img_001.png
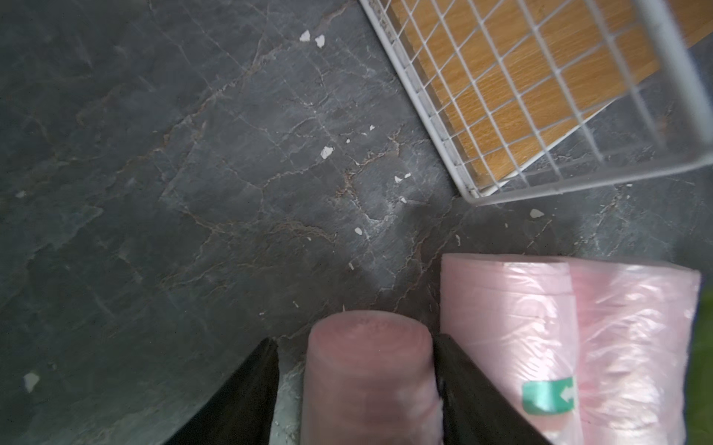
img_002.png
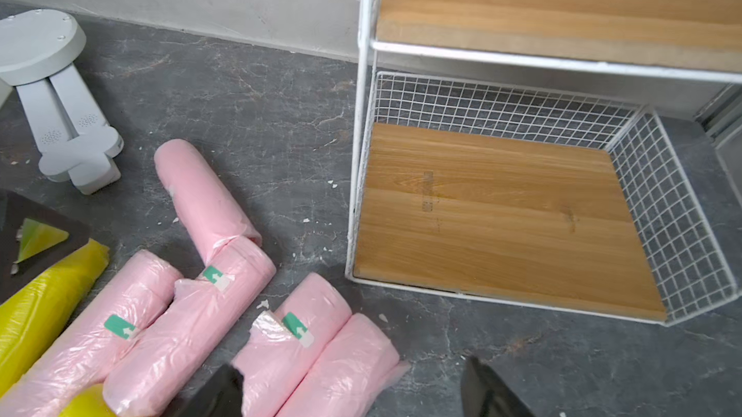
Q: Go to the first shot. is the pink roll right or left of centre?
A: right
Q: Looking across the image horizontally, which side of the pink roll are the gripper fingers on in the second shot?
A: right
